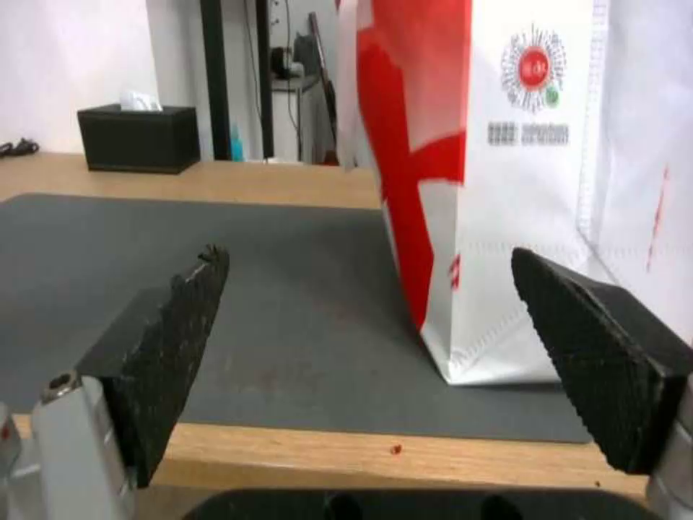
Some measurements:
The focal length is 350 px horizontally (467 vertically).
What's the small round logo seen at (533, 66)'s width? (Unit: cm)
about 4.4 centimeters
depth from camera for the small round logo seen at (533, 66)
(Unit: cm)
about 25.1 centimeters
